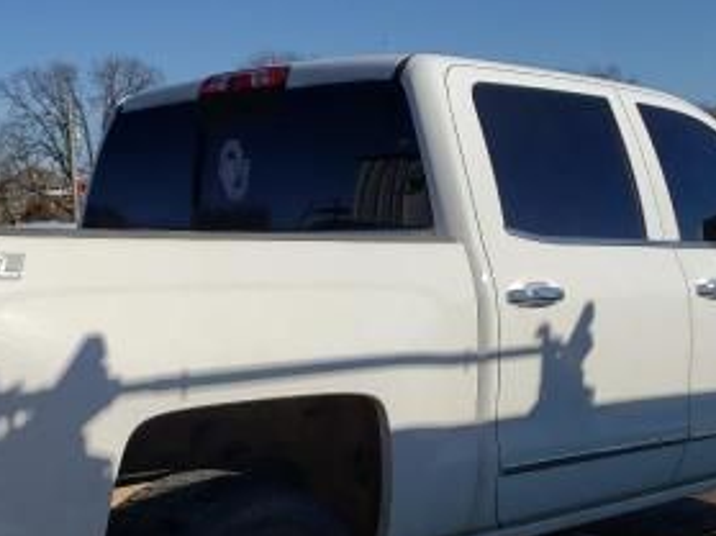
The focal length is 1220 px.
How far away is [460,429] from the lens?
11.8ft

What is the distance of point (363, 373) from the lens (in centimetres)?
328

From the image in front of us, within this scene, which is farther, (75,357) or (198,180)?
(198,180)

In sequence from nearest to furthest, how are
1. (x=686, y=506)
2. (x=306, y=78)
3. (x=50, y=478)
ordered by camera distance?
(x=50, y=478) < (x=306, y=78) < (x=686, y=506)

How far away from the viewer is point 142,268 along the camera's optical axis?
2.80 metres

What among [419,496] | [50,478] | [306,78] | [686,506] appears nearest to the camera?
[50,478]

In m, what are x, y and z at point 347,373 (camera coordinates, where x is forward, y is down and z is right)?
(3.24, 0.28, -0.03)

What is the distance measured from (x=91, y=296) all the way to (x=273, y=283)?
0.57 metres

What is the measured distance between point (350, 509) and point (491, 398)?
539 millimetres

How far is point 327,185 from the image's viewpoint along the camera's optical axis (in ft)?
13.6

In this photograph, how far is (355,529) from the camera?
361cm

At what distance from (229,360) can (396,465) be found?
715mm

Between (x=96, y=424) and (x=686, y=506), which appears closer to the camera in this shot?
(x=96, y=424)

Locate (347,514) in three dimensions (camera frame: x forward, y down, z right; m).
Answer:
(3.61, 0.74, -0.03)

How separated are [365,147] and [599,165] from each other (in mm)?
914

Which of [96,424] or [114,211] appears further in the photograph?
[114,211]

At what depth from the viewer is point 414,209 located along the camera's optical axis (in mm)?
3880

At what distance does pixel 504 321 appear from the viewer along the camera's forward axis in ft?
12.2

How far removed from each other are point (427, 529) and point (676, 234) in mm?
1713

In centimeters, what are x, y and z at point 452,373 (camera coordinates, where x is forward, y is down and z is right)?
(356, 31, 27)

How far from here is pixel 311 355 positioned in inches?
124

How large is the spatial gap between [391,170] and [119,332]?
58.5 inches

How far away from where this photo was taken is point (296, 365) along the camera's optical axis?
312 cm
